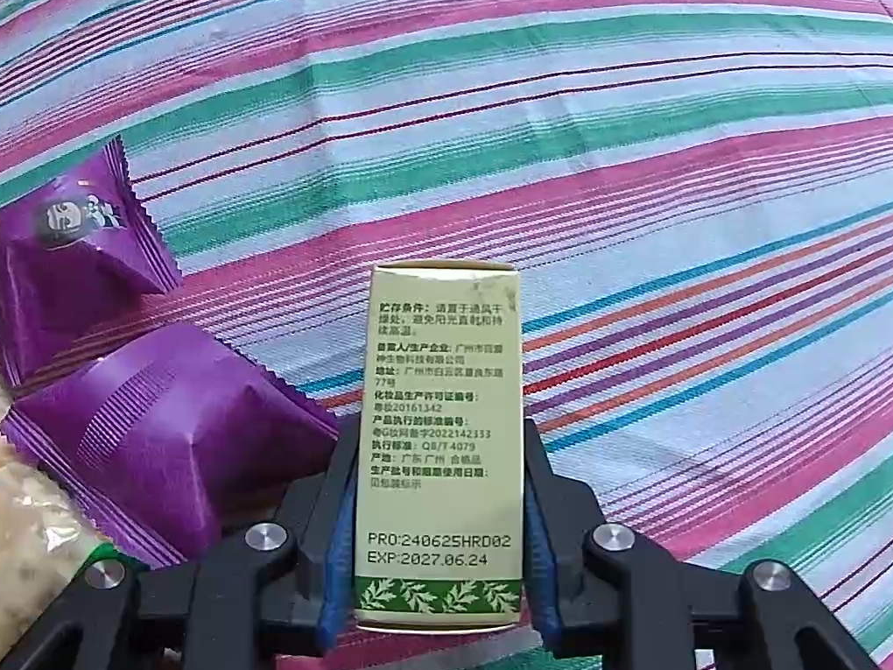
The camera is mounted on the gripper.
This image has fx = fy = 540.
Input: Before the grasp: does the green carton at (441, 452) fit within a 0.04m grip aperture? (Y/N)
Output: Y
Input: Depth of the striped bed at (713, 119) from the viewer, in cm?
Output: 16.2cm
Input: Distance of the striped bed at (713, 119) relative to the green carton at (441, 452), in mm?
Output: 146mm
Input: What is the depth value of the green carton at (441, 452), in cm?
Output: 9.4cm
